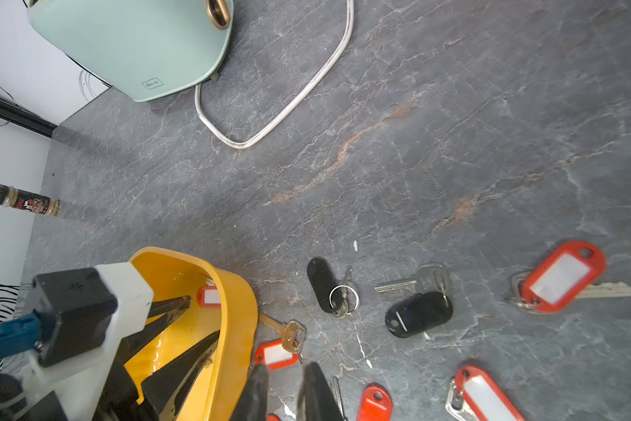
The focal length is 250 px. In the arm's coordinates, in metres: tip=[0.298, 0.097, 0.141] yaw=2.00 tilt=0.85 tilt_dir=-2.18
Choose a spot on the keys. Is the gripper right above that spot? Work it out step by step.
Keys: at (418, 313)
Spot straight below the gripper: (368, 327)
Error right in the image ≈ 0.039 m
Error up in the image ≈ 0.012 m
Image right, in the arm's axes = (cos(yaw), sin(yaw)) = (cos(2.00), sin(2.00)) = (-0.416, 0.909)
Image up, in the arm's axes = (-sin(yaw), cos(yaw)) = (-0.909, -0.416)
Move = error right × image right + error up × image up = 0.039 × (-0.416, 0.909) + 0.012 × (-0.909, -0.416) = (-0.027, 0.030) m
Target = tip + move = (0.298, 0.097) + (-0.027, 0.030) = (0.271, 0.127) m
Length of the move = √((-0.027)² + 0.030²) = 0.040 m
Lined up (within 0.02 m)? 0.040 ≥ 0.02, so no
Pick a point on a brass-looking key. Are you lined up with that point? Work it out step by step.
Brass-looking key: at (289, 336)
Spot straight below the gripper: (368, 327)
Error right in the image ≈ -0.072 m
Error up in the image ≈ -0.012 m
Image right, in the arm's axes = (cos(yaw), sin(yaw)) = (cos(2.00), sin(2.00)) = (-0.416, 0.909)
Image up, in the arm's axes = (-sin(yaw), cos(yaw)) = (-0.909, -0.416)
Move = error right × image right + error up × image up = -0.072 × (-0.416, 0.909) + (-0.012) × (-0.909, -0.416) = (0.041, -0.060) m
Target = tip + move = (0.298, 0.097) + (0.041, -0.060) = (0.339, 0.037) m
Length of the move = √(0.041² + (-0.060)²) = 0.073 m
Lined up (within 0.02 m)? 0.073 ≥ 0.02, so no
